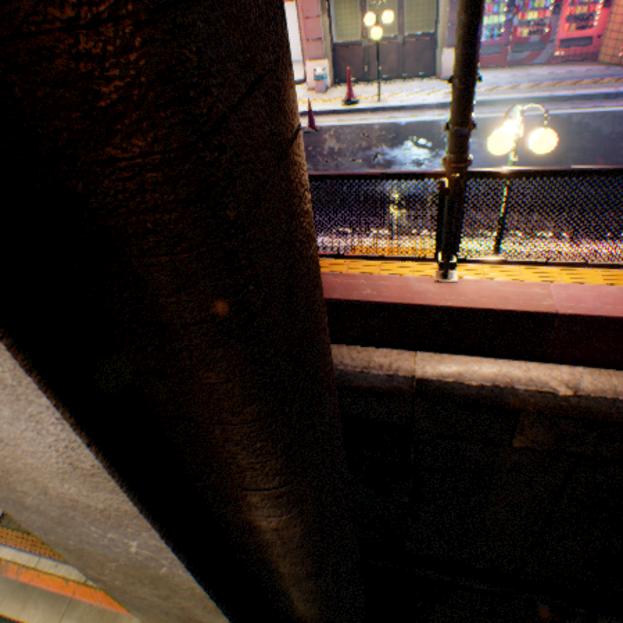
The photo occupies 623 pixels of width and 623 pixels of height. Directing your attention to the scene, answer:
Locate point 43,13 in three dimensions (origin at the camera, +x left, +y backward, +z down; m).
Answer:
(0.74, -1.10, -0.82)

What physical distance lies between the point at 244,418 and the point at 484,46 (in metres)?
13.9

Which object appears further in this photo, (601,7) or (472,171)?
(601,7)

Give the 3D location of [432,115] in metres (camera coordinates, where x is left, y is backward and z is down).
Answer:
(-3.16, -11.50, -5.22)

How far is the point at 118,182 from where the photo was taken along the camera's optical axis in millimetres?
1464

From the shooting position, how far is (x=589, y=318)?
4626mm

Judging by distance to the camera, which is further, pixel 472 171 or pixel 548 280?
pixel 548 280

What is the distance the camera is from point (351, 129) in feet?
37.8

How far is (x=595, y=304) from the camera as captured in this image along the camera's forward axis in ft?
15.4

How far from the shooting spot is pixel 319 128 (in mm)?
11875

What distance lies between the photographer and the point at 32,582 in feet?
33.3

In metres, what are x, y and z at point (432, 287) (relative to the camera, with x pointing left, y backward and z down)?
(-1.35, -5.14, -0.30)

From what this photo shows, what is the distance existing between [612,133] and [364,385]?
336 inches

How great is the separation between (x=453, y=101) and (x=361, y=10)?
10.4 metres

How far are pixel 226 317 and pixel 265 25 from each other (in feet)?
4.26

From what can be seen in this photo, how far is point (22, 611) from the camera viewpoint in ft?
32.1

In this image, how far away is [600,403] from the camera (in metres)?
4.91

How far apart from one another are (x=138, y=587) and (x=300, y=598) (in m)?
1.58

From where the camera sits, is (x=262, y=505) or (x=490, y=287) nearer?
(x=262, y=505)

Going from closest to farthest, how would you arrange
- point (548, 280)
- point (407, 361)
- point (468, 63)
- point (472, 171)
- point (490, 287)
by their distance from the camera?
point (468, 63)
point (472, 171)
point (490, 287)
point (407, 361)
point (548, 280)

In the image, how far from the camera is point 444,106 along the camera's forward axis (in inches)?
457

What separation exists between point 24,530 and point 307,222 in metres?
12.2

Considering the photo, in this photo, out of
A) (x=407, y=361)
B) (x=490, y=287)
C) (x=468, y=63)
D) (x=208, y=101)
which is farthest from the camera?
(x=407, y=361)
